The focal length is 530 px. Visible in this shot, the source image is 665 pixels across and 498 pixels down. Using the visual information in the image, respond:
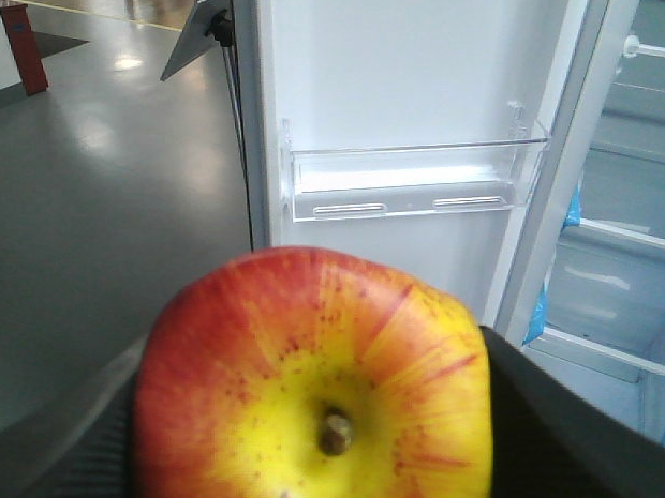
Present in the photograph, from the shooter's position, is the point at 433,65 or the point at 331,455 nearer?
the point at 331,455

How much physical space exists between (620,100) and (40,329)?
191.7cm

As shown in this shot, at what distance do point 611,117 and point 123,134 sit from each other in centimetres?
274.6

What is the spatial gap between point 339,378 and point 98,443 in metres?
0.038

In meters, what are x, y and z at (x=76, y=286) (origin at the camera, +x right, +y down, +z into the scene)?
(-1.001, 0.146, 2.082)

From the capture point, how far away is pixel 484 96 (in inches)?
23.53

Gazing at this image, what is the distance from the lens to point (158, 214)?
2.473 metres

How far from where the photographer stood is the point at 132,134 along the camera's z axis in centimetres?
311.6

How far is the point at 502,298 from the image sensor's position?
761mm

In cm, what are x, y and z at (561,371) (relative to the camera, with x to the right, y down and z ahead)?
(57.9, 30.9, 137.0)

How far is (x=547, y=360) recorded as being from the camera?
1389 mm

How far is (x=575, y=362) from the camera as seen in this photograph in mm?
1386

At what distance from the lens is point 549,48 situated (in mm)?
571

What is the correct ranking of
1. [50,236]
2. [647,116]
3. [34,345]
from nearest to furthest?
[647,116] < [34,345] < [50,236]

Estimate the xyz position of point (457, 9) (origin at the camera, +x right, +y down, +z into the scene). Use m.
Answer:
(0.128, -0.247, 0.538)

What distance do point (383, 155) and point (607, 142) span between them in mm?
723

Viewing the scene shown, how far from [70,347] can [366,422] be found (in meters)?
1.995

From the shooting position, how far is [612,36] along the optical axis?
56.6 cm

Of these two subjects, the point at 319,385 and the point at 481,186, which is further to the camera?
the point at 481,186

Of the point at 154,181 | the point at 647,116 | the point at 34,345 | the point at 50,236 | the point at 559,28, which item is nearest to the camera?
the point at 559,28

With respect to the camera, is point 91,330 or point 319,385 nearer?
point 319,385

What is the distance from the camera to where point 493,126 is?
24.22 inches
